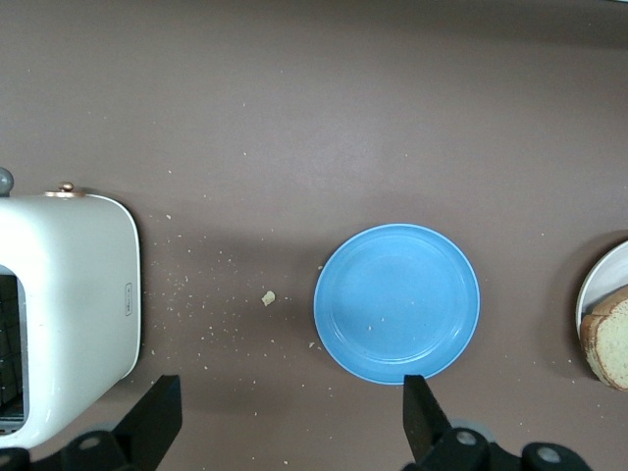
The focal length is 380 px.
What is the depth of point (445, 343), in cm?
46.8
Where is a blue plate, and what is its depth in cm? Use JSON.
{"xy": [397, 293], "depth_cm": 46.8}
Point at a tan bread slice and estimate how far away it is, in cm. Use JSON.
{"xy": [604, 326], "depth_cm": 43.9}
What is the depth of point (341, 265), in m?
0.459
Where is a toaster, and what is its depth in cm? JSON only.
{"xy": [69, 240], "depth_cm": 33.4}
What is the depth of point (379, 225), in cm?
46.5
